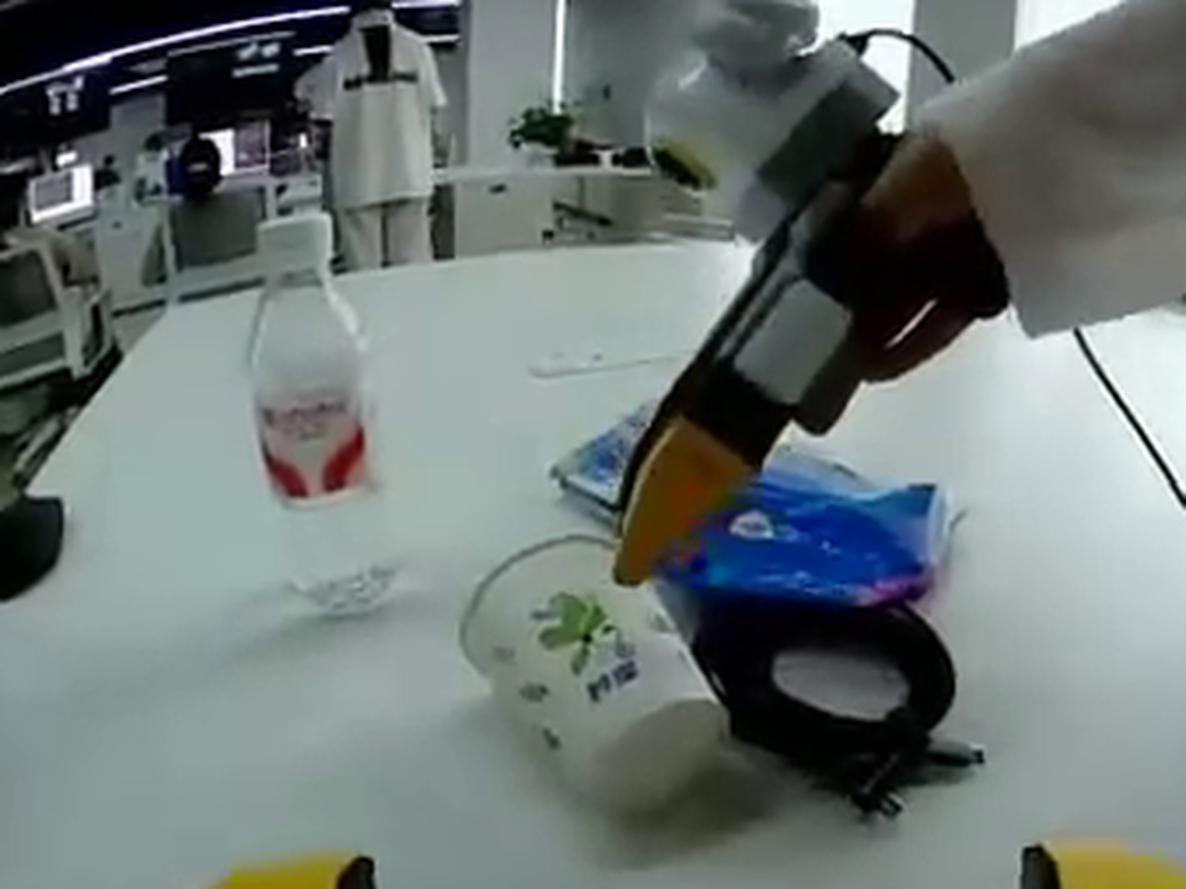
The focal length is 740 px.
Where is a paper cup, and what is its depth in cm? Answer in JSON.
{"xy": [582, 652], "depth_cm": 22.2}
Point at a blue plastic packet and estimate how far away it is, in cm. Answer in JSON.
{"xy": [813, 530], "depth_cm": 33.9}
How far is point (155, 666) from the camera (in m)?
0.267
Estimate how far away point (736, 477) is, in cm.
20.1
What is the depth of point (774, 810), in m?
0.240
